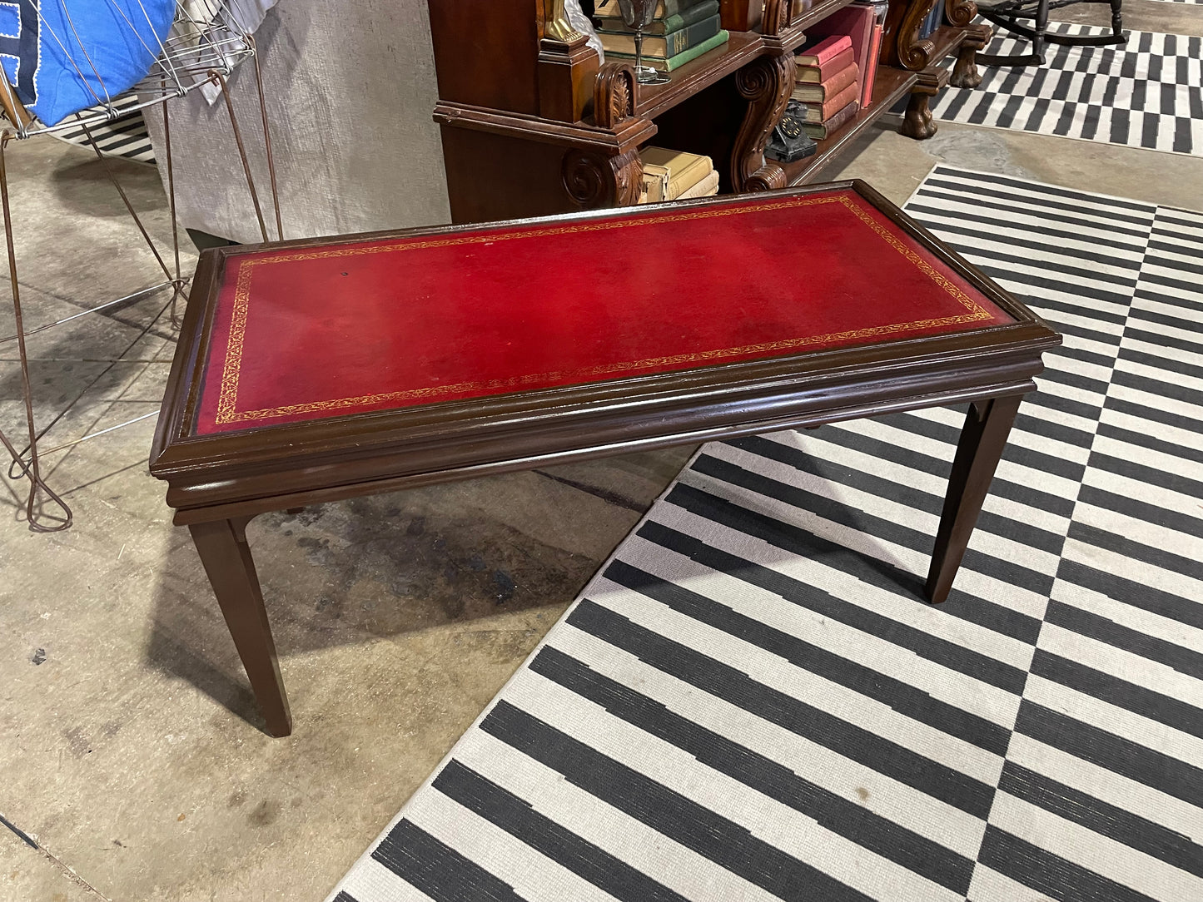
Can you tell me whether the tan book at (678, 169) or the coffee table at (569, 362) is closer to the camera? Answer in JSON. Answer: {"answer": "coffee table"}
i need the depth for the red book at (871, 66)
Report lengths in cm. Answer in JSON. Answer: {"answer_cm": 261}
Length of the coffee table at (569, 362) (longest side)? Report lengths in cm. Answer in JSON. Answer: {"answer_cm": 105}
